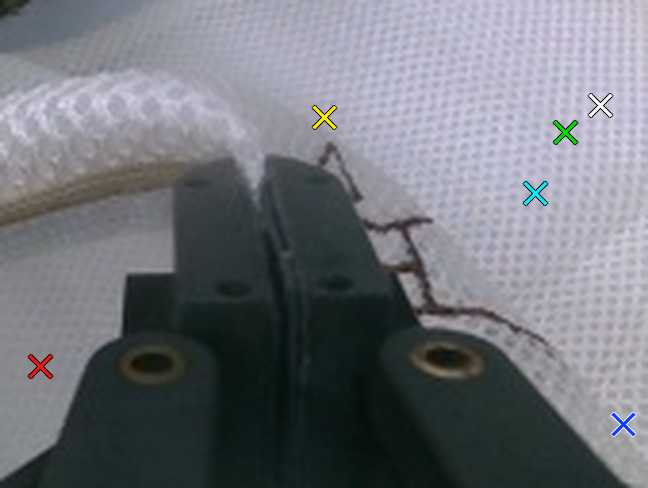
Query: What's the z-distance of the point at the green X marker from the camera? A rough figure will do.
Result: 28 cm
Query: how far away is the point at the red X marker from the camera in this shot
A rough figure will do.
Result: 22 cm
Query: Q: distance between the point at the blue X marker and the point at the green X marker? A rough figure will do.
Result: 9 cm
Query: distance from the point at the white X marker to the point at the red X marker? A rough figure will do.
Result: 20 cm
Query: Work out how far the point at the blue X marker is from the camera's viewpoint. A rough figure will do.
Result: 23 cm
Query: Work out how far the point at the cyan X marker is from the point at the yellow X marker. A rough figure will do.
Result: 7 cm
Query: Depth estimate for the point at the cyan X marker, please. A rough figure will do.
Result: 27 cm
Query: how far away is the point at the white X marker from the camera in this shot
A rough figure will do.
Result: 29 cm
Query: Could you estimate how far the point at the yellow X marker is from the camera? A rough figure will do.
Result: 29 cm
